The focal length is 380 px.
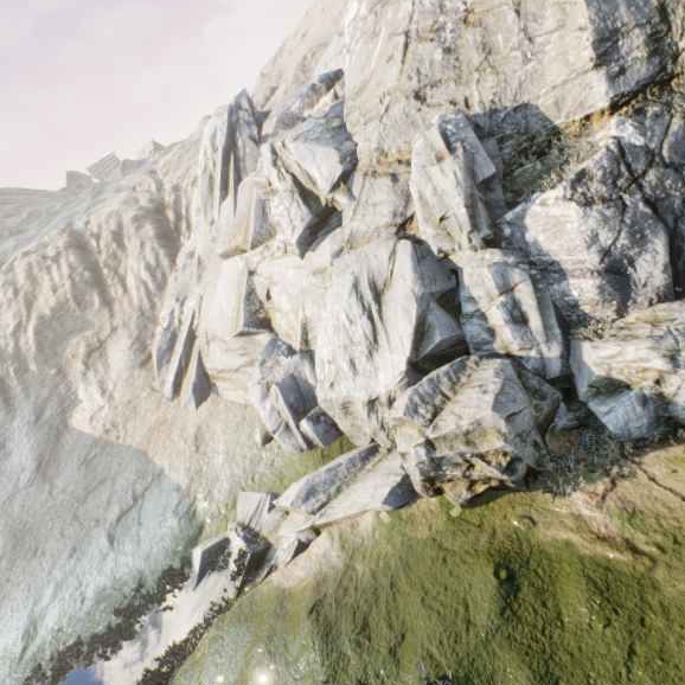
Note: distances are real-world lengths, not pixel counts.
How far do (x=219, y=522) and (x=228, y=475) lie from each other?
6.22 feet

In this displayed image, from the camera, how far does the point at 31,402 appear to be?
24524 mm

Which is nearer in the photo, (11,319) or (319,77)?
(319,77)

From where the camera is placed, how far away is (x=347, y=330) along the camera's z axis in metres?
12.6

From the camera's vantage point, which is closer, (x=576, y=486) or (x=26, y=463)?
(x=576, y=486)

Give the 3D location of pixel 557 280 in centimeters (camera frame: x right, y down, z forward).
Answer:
(567, -166, 995)

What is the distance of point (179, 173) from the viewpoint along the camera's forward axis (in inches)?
1476

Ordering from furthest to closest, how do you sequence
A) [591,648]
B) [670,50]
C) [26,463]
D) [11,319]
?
[11,319] → [26,463] → [670,50] → [591,648]

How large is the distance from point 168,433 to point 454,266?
16.0 meters

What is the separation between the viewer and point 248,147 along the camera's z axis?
19621mm

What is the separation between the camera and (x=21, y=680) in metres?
13.4

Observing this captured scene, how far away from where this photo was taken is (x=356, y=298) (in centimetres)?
1270

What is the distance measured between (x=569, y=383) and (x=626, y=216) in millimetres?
4290

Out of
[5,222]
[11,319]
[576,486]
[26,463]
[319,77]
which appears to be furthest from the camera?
[5,222]

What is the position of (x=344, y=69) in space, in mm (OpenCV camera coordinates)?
(88, -12436, 16811)

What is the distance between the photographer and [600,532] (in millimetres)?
7341

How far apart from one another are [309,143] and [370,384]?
10.1 meters

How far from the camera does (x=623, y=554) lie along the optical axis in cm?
686

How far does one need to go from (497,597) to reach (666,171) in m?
10.1

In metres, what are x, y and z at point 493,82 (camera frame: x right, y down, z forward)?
(4.54, -7.84, 11.15)

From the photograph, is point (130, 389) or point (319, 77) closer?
point (319, 77)

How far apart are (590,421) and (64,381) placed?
95.4 feet

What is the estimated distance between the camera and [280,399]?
15108mm
